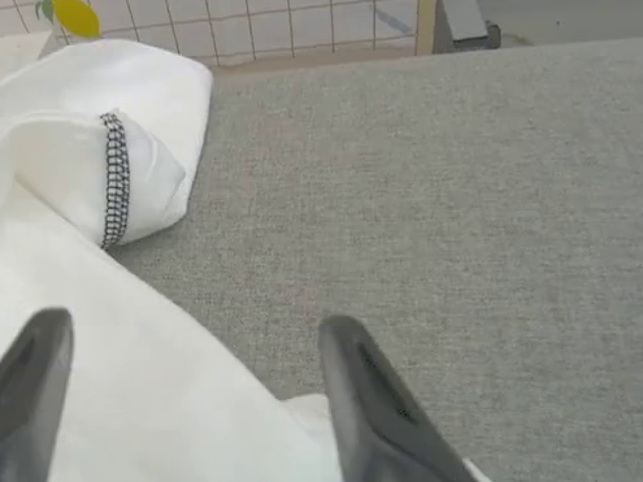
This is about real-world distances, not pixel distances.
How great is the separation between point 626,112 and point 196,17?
62.8 cm

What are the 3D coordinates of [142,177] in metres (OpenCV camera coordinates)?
(-0.058, -0.021, 0.207)

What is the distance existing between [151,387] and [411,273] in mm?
89

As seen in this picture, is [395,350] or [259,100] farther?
[259,100]

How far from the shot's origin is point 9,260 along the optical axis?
179 mm

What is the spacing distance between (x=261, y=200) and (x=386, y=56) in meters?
0.632

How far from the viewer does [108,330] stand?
0.559 feet

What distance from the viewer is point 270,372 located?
0.603ft

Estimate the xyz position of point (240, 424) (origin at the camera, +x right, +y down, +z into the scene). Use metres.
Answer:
(-0.019, 0.044, 0.155)

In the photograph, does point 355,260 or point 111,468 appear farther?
point 355,260

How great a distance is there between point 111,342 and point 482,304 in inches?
4.20

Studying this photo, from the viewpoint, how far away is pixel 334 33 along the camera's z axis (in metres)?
0.807

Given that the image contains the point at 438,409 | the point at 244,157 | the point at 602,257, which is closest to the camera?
the point at 438,409

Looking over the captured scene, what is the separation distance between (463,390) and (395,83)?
15.3 centimetres

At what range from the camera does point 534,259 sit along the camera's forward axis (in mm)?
212

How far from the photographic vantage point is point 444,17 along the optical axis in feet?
2.799

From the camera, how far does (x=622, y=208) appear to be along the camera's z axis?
22.6 centimetres

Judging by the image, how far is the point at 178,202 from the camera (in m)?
0.225

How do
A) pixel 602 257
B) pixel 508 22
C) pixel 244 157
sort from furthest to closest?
pixel 508 22 > pixel 244 157 > pixel 602 257

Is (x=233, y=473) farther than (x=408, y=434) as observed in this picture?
Yes

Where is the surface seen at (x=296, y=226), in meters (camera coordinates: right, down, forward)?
(-0.009, -0.005, 0.225)

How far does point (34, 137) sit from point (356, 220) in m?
0.109

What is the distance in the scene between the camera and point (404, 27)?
2.631ft
